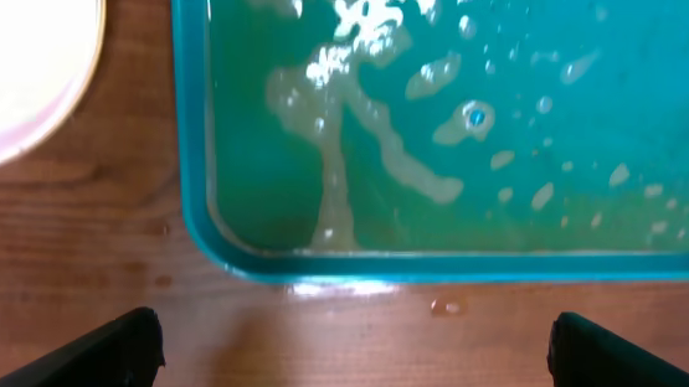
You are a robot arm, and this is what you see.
depth of the spot at pixel <111, 207>
Use cm.

approx. 22.6 cm

depth of the white plate @ <6, 62>
Use cm.

approx. 18.9 cm

depth of the spot at pixel <170, 65>
Use cm.

approx. 20.5 cm

depth of the spot at pixel <317, 279>
Use cm.

approx. 24.0 cm

depth of the spot at pixel <56, 0>
Use cm.

approx. 18.1 cm

depth of the spot at pixel <670, 106>
Use cm.

approx. 24.4 cm

For this image, determine the depth of the spot at pixel <451, 220>. Use cm.

approx. 25.2 cm

What's the as-the-crow-flies distance from the spot at pixel <317, 279> to the spot at pixel <451, 220>? Use cm.

approx. 9.1 cm

